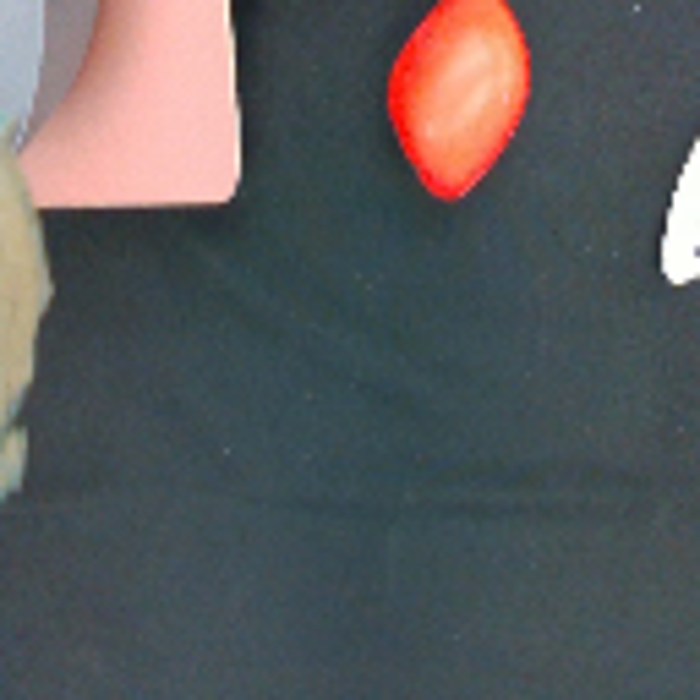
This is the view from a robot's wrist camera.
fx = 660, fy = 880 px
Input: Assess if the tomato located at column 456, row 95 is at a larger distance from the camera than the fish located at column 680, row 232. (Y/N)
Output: N.
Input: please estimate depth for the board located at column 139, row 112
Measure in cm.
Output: 27.2cm.
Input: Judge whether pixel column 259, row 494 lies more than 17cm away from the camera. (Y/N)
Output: Y.
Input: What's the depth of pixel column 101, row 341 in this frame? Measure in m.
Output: 0.351m.
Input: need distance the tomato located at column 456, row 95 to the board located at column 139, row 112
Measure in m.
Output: 0.130m.
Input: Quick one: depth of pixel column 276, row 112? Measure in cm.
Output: 31.9cm.
